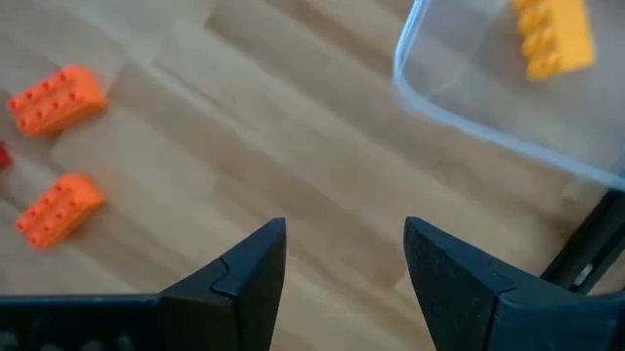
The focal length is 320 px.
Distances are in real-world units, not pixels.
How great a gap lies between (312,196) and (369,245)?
0.060 metres

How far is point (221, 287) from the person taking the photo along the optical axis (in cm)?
6.1

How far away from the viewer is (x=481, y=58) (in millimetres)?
234

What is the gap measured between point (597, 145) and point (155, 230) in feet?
1.164

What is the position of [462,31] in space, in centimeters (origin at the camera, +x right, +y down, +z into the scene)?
(10.7, -10.8, 23.3)

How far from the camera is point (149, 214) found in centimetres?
26.9

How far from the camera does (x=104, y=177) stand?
270 millimetres

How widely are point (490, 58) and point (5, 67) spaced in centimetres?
39.8

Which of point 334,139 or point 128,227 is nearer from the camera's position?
point 334,139

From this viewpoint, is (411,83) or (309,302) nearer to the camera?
(411,83)

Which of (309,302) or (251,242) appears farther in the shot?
(309,302)

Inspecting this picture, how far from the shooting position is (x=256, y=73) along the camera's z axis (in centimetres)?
25.0

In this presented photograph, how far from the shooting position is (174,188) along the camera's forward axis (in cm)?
26.5

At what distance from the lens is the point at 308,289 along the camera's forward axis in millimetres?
262

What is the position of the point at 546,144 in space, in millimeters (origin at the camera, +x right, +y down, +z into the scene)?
(172, -24, 235)

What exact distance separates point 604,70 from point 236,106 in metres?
0.274

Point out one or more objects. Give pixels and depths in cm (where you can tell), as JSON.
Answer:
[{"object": "clear tub", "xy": [459, 117]}, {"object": "yellow block", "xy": [552, 34], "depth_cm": 19.7}]

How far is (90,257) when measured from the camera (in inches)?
10.93
